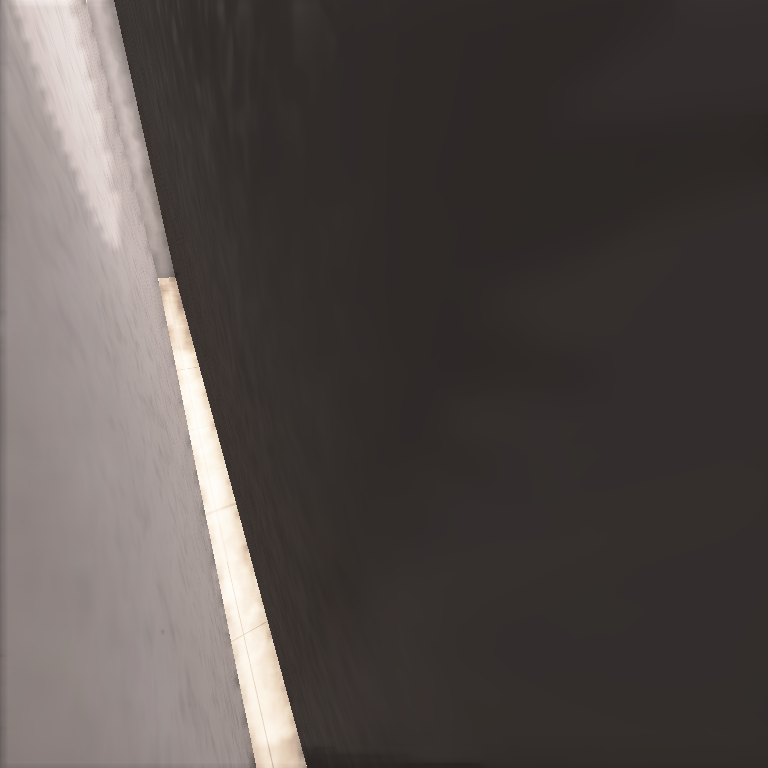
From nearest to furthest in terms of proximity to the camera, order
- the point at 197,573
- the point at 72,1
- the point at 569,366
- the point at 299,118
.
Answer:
the point at 569,366
the point at 299,118
the point at 197,573
the point at 72,1

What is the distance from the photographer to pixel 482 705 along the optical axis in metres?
0.121

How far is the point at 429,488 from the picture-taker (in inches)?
4.80

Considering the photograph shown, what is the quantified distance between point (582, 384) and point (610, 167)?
0.129ft

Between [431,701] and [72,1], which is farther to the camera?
[72,1]

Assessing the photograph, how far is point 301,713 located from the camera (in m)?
0.858

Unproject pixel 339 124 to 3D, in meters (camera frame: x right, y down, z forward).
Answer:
(-0.017, -0.101, 0.124)

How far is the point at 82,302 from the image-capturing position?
34.1cm

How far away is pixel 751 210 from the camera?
0.043m

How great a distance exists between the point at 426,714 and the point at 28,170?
49.6cm

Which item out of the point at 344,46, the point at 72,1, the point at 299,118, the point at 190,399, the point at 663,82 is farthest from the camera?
the point at 190,399

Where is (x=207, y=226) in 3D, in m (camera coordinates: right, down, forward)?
(-0.275, -0.245, 0.495)

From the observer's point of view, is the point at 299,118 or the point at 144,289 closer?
the point at 299,118

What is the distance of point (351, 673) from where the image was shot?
0.945ft

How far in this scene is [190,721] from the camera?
374mm

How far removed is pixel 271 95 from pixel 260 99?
2.3 cm

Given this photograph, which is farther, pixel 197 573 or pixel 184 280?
pixel 184 280

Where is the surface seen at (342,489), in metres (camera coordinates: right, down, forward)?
(-0.027, 0.069, 0.207)

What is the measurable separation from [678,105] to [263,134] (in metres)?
0.224

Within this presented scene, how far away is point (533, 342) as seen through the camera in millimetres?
74

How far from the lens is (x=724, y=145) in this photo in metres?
0.044

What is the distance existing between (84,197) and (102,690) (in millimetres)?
623

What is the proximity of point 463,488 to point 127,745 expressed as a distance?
0.960 ft
